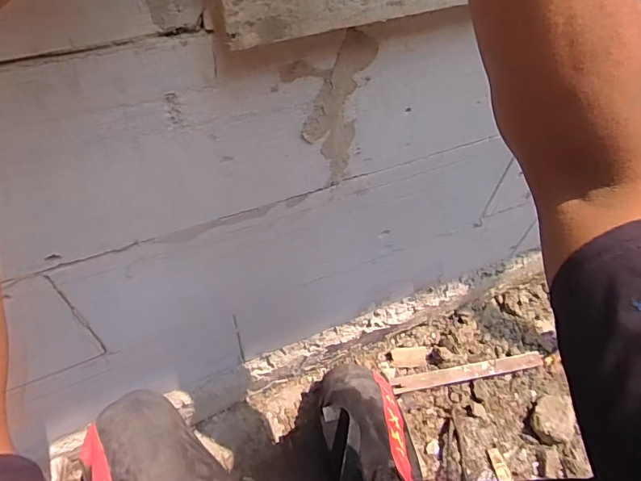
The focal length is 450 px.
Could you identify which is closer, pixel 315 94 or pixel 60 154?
pixel 60 154

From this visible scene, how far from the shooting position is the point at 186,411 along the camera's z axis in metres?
0.791

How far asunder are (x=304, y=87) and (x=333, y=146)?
8.5 centimetres

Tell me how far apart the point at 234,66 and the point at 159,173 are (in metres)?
0.117

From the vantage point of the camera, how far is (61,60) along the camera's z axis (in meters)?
0.297

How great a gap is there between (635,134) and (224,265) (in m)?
0.570

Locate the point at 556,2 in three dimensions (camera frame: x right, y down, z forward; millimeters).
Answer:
(113, -114, 216)

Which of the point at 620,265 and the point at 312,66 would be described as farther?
the point at 312,66

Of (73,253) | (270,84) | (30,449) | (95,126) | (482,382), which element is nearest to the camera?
(95,126)

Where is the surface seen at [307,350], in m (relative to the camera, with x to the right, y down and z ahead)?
(-0.025, 0.204, 0.834)

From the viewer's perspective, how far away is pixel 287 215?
525 millimetres

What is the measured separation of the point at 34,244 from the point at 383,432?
1.815 ft

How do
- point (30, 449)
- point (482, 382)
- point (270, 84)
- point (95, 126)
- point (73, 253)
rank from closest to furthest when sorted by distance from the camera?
point (95, 126), point (270, 84), point (73, 253), point (30, 449), point (482, 382)

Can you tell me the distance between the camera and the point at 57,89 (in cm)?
31.0

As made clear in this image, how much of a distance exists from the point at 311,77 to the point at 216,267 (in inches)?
15.54

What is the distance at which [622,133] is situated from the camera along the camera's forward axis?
24.1 cm

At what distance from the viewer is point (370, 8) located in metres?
0.332

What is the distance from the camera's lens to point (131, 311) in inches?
26.25

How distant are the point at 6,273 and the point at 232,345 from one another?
0.412 metres

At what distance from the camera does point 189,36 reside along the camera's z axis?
0.321 m

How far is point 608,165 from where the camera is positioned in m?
0.253

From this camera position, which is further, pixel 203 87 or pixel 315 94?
pixel 315 94

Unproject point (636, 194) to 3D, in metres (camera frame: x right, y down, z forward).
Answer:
(0.176, -0.026, 0.252)
